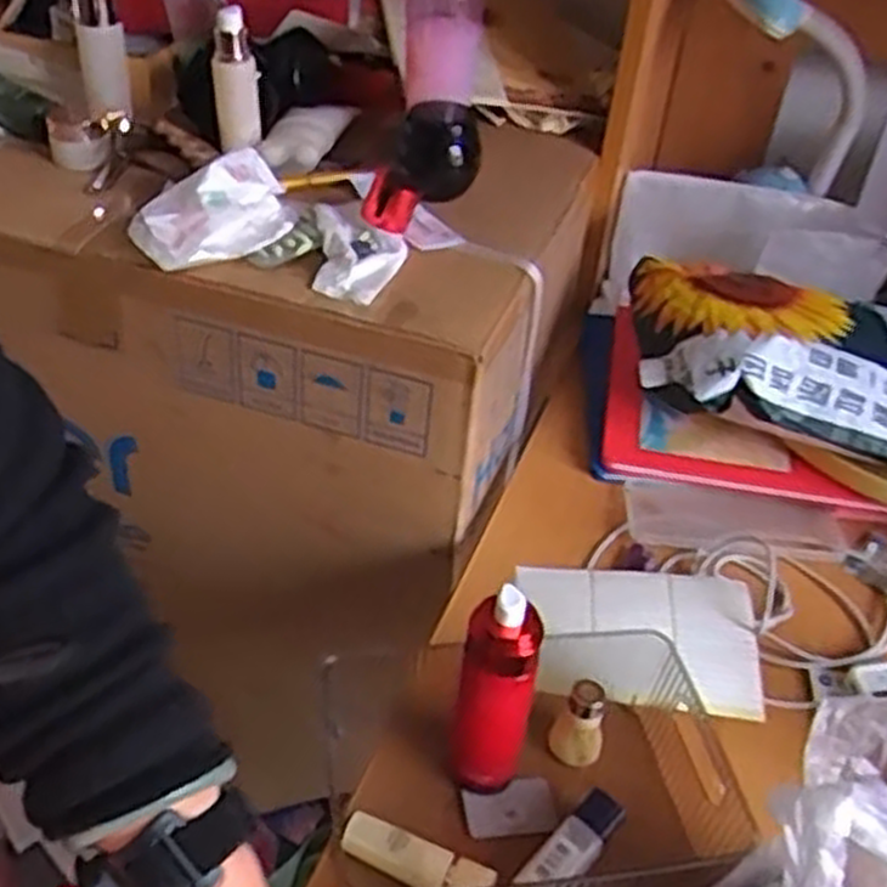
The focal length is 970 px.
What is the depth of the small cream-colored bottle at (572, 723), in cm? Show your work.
Endpoints: (582, 679), (575, 768)
Physical size ~ 5.5 cm
Size in pixels = sqrt((582 - 575)**2 + (768 - 679)**2) = 89 px
Distance = focal length * physical size / size in pixels = 970 * 5.5 / 89 = 59.9 cm
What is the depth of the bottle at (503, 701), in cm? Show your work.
Endpoints: (511, 583), (480, 793)
Physical size ~ 12.2 cm
Size in pixels = sqrt((511 - 480)**2 + (793 - 583)**2) = 212 px
Distance = focal length * physical size / size in pixels = 970 * 12.2 / 212 = 55.8 cm
